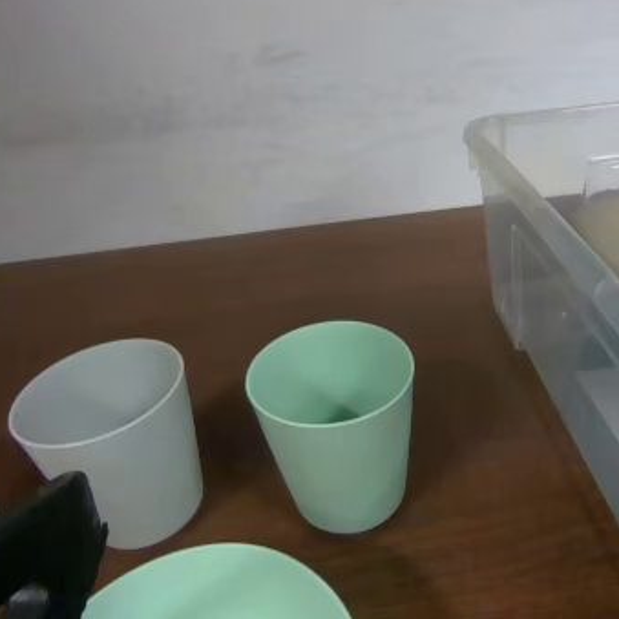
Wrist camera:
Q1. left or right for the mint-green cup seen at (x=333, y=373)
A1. left

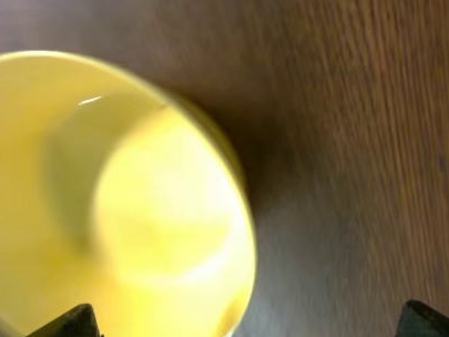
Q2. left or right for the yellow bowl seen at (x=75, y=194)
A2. left

